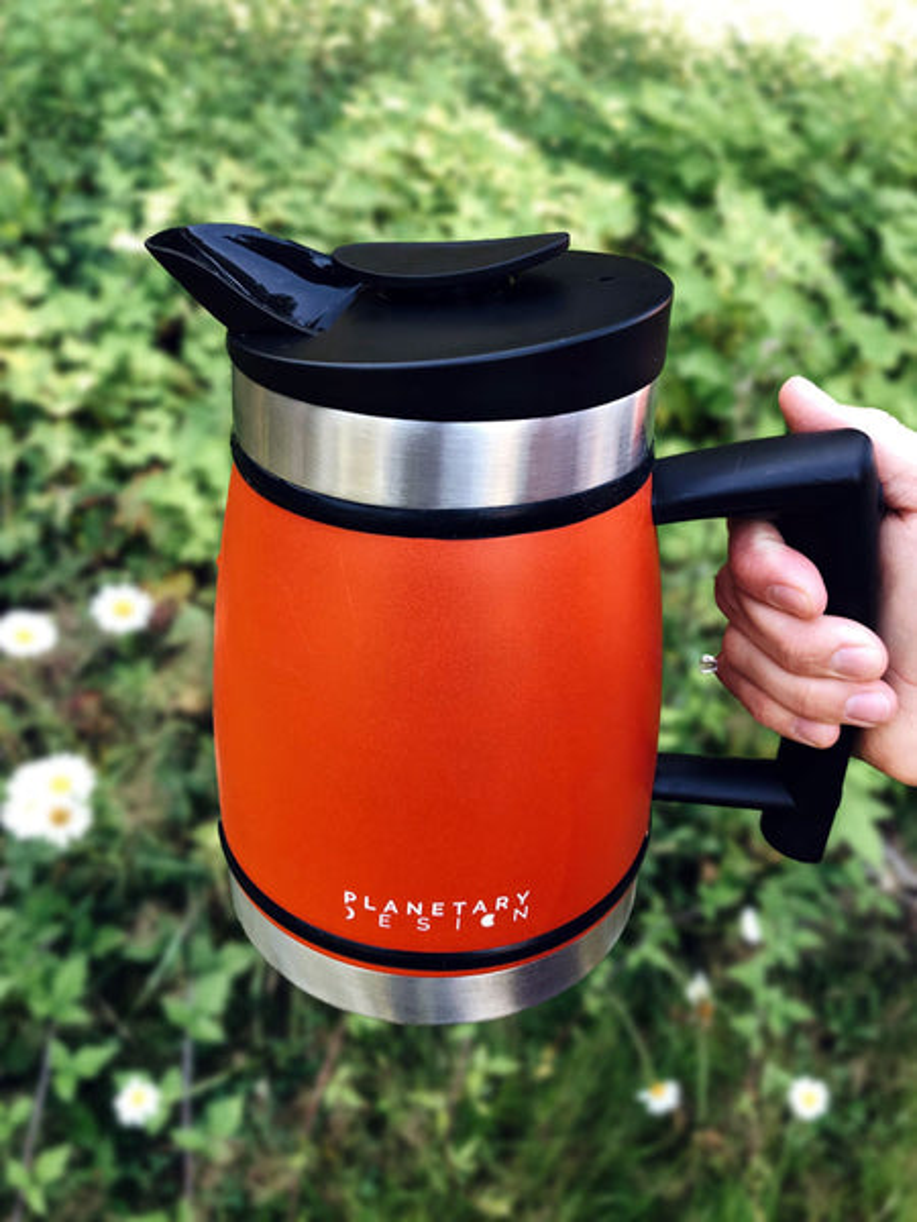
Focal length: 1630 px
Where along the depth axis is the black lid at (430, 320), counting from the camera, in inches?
18.0 in
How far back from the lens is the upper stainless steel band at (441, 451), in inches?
17.7 in
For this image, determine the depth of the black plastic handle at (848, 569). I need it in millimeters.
500 mm
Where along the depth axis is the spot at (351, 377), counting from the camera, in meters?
0.439 m
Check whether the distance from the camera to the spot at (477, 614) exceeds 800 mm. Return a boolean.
false
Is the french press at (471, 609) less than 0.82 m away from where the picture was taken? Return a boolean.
true
